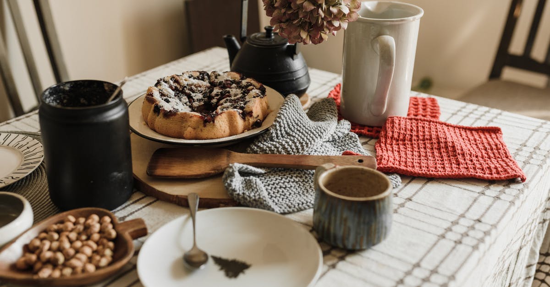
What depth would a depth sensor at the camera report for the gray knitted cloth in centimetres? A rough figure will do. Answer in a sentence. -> Measured from the camera, the gray knitted cloth is 96 centimetres away.
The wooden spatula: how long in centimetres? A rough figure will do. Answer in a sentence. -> The physical length of the wooden spatula comes to roughly 30 centimetres.
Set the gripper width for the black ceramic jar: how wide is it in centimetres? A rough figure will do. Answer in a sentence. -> To grasp the black ceramic jar, the gripper must open about 10 centimetres.
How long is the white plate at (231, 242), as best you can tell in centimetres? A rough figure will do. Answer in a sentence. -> Lengthwise, the white plate at (231, 242) comes in at around 21 centimetres.
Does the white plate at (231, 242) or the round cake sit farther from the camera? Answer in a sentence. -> Between the white plate at (231, 242) and the round cake, the greater distance from the camera belongs to the round cake.
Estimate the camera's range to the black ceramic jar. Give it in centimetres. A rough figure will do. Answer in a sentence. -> The depth of the black ceramic jar is 81 centimetres.
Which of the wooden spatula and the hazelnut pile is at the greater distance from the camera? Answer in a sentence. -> Between the wooden spatula and the hazelnut pile, the more distant from the lens is the wooden spatula.
